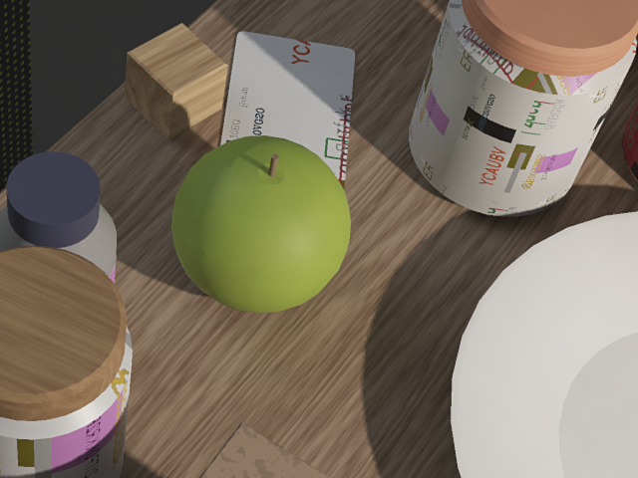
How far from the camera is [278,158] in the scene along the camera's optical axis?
51.0 centimetres

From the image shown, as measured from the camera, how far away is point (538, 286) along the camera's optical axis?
550 mm

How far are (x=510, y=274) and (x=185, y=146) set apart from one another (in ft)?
0.48

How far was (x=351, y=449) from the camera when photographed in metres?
0.52

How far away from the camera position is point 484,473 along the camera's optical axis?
497mm

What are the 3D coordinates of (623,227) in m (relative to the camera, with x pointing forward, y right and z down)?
(0.570, 0.125, -0.005)

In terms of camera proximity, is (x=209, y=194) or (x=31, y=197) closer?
(x=31, y=197)

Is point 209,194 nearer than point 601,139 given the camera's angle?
Yes

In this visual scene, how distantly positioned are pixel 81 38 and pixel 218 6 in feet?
3.56

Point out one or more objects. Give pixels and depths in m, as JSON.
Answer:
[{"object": "cube", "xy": [174, 81], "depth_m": 0.567}]

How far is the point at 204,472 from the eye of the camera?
0.42 m

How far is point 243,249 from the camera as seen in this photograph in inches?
19.57

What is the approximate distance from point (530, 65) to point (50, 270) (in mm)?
197

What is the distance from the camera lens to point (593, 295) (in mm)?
559

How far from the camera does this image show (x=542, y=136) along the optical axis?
21.27 inches

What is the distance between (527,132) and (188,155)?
14.3cm

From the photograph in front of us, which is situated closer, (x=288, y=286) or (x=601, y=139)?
(x=288, y=286)

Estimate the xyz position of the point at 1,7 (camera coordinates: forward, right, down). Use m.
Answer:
(1.197, -0.273, -0.199)
